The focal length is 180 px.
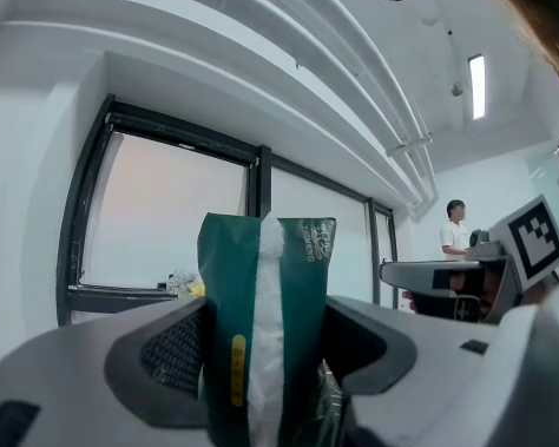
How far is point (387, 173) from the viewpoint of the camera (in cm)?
186.2

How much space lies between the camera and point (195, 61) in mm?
546

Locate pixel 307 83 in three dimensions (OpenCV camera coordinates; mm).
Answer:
(170, -782, 824)

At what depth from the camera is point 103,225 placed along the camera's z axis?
0.517m

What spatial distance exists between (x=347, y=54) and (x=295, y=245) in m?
2.413

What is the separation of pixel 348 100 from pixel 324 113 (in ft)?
0.664

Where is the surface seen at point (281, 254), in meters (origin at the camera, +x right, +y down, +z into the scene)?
(0.001, 0.014, 0.078)

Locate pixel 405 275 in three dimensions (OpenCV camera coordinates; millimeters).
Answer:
(125, 52, 156)

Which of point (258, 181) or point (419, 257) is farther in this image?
point (419, 257)

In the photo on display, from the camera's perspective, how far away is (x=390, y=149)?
1378 millimetres

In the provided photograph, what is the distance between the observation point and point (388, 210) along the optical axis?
2565 mm

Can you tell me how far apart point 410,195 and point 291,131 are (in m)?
2.668

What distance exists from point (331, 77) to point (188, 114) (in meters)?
0.766

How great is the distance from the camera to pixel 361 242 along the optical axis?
6.129 feet

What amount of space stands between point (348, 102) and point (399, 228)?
7.729 ft

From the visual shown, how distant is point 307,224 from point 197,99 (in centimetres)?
87.2

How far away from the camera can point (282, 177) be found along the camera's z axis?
123.8 centimetres

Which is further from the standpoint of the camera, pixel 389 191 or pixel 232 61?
pixel 389 191

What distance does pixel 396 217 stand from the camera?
2.599 metres

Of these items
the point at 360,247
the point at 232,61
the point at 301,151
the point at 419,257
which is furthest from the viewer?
the point at 419,257

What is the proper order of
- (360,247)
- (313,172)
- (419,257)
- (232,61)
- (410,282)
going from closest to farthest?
(410,282)
(232,61)
(313,172)
(360,247)
(419,257)

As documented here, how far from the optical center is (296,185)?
1321 millimetres
